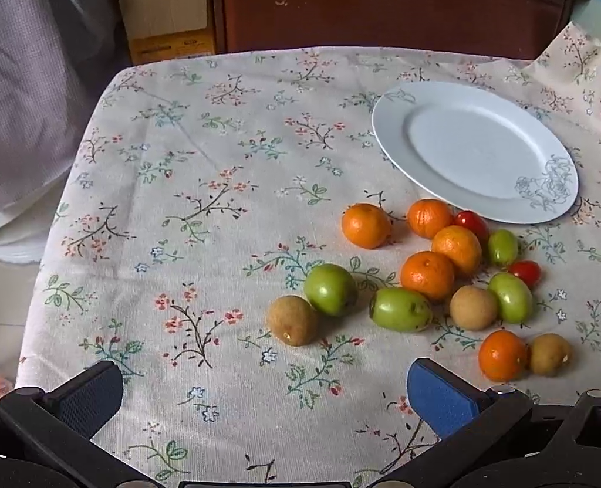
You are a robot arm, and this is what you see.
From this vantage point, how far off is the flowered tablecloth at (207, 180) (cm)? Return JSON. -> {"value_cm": 33.9}
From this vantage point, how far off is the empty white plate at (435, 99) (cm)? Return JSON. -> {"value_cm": 42.4}
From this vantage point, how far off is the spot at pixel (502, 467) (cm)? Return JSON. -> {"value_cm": 6.3}
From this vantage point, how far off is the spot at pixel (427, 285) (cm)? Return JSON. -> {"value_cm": 25.8}
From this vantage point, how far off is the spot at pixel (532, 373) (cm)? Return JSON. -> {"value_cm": 23.5}
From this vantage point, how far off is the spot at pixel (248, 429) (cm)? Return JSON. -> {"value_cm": 21.1}
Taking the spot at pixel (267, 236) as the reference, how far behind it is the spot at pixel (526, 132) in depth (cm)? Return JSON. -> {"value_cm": 9.8}
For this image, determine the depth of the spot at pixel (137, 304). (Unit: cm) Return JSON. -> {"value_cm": 25.8}
